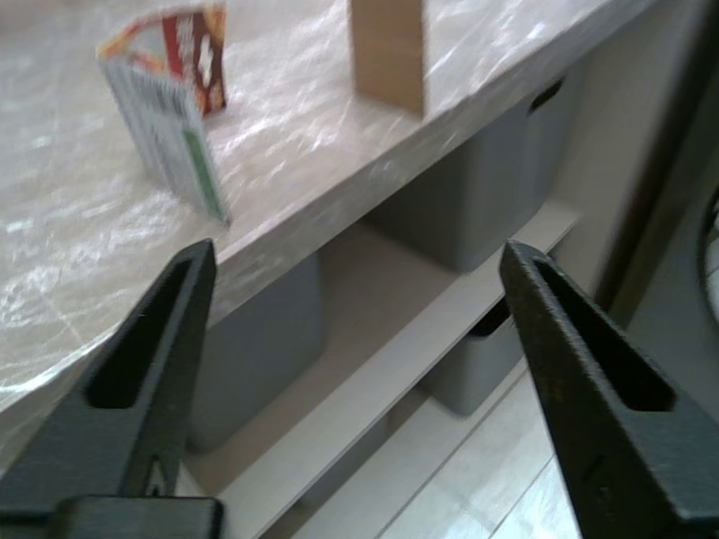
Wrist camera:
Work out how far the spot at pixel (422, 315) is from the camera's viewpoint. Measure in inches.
30.4 inches.

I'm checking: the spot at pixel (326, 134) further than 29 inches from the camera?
No.

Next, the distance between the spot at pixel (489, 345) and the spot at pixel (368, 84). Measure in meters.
0.634 meters.

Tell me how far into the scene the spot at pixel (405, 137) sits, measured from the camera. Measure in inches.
13.0 inches.

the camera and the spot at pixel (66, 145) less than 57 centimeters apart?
Yes.

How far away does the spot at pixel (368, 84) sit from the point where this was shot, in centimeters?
35.5 centimeters.

